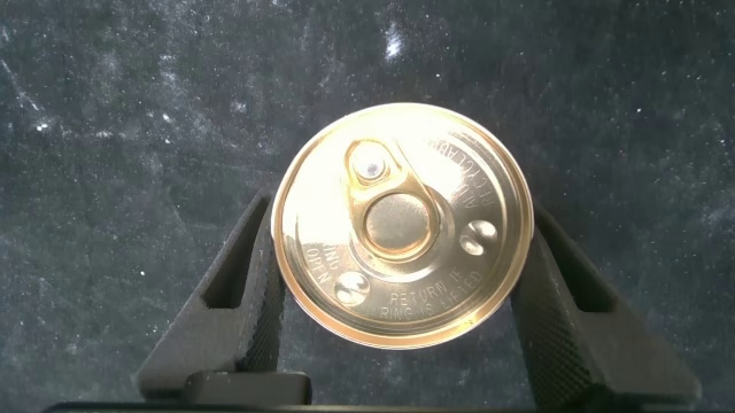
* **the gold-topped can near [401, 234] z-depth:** 4 in.
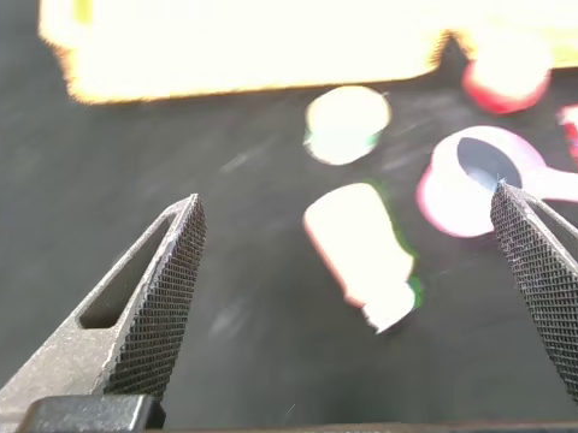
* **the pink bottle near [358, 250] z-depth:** 12 in.
